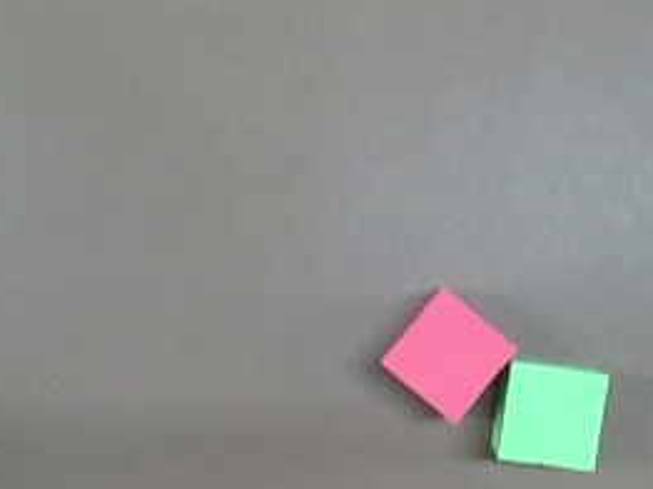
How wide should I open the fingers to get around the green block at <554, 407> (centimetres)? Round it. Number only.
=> 6
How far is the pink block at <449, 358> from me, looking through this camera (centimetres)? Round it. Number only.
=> 60
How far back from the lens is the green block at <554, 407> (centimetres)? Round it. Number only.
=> 59
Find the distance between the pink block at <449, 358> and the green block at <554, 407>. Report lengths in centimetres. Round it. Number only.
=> 7
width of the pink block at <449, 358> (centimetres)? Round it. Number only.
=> 6
